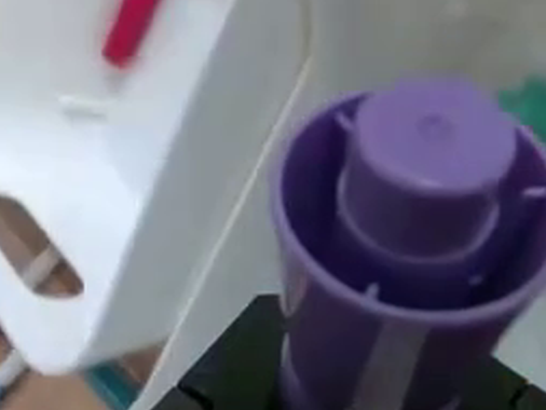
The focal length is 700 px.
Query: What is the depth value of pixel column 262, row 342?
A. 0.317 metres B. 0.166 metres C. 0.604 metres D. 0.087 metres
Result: D.
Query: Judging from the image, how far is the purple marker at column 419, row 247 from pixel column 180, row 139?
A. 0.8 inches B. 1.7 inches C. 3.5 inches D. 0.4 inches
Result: C.
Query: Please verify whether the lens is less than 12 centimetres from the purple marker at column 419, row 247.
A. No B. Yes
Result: B.
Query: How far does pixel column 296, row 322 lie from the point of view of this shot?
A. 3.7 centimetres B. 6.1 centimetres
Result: B.
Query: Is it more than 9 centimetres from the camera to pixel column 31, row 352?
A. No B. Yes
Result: B.
